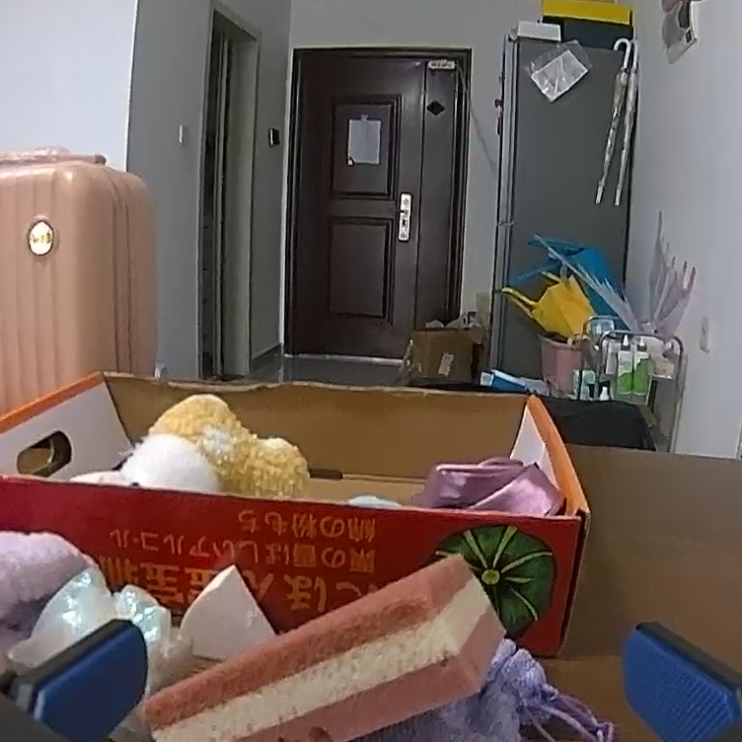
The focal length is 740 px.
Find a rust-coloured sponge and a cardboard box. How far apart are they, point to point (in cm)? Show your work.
Rust-coloured sponge: at (410, 648), depth ≈ 18.2 cm
Cardboard box: at (312, 555), depth ≈ 30.9 cm
Offset across the image ≈ 3.9 cm
Depth offset = 30.9 - 18.2 = 12.7 cm
Total distance = √(offset across the image² + depth offset²) = √(3.9² + 12.7²) = 13.3 cm
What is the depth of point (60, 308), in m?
0.532
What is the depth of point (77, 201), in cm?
51.1
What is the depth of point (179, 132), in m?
3.007
